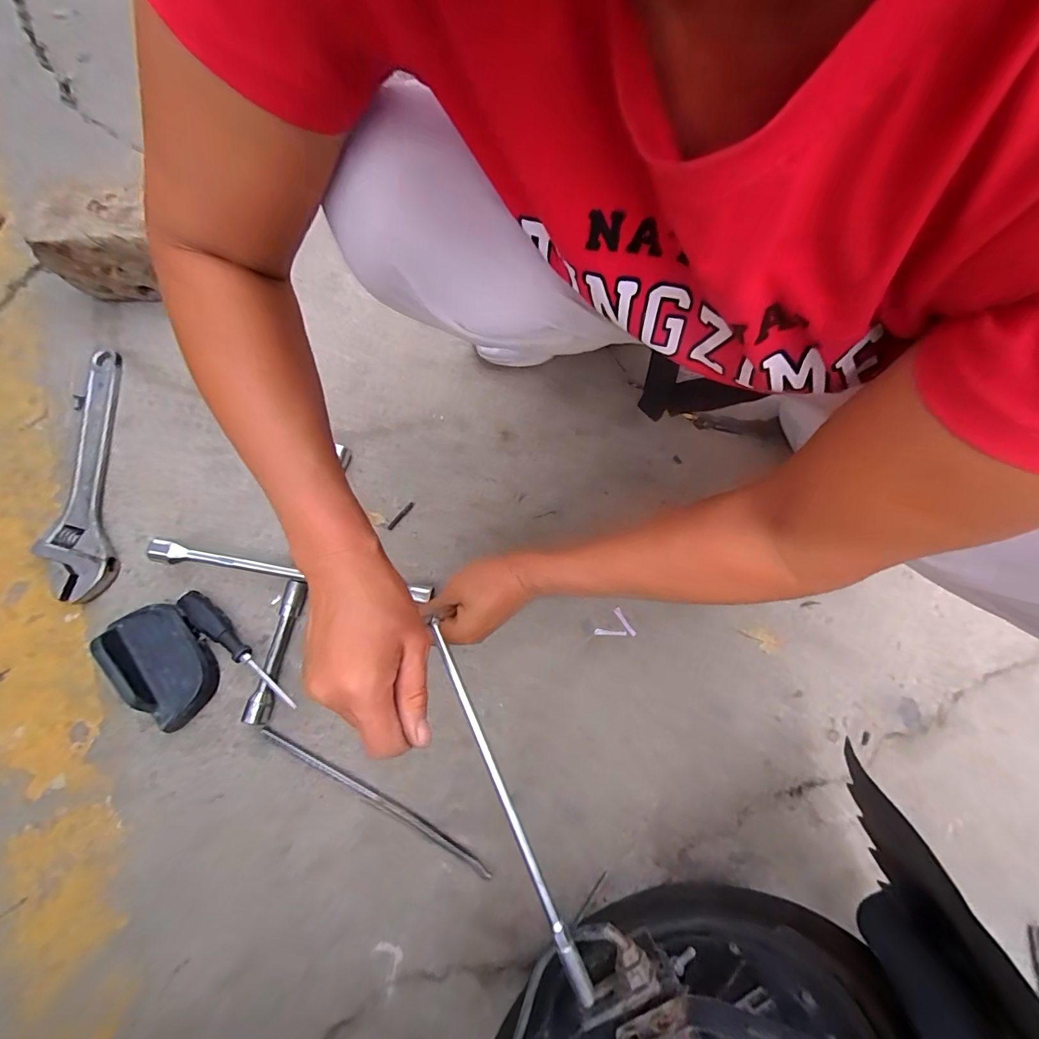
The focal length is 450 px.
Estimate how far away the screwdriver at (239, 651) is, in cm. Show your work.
Opposite edges: (178, 599), (296, 708)
Real span across the view ≈ 19.5 cm
Span in pixels = √((296 - 178)² + (708 - 599)²) = 161 px
Depth = focal length · real span / span in pixels = 450 · 19.5 / 161 = 54.5 cm
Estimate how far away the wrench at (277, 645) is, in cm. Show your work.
Opposite edges: (301, 581), (253, 725)
Real span across the view ≈ 18.5 cm
Span in pixels = √((301 - 253)² + (725 - 581)²) = 152 px
Depth = focal length · real span / span in pixels = 450 · 18.5 / 152 = 54.8 cm
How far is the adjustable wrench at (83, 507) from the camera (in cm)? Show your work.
Opposite edges: (91, 356), (88, 602)
Real span across the view ≈ 33.7 cm
Span in pixels = √((91 - 88)² + (602 - 356)²) = 246 px
Depth = focal length · real span / span in pixels = 450 · 33.7 / 246 = 61.6 cm
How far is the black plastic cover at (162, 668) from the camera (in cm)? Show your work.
Opposite edges: (119, 618), (198, 713)
Real span across the view ≈ 14.8 cm
Span in pixels = √((198 - 119)² + (713 - 618)²) = 124 px
Depth = focal length · real span / span in pixels = 450 · 14.8 / 124 = 53.7 cm
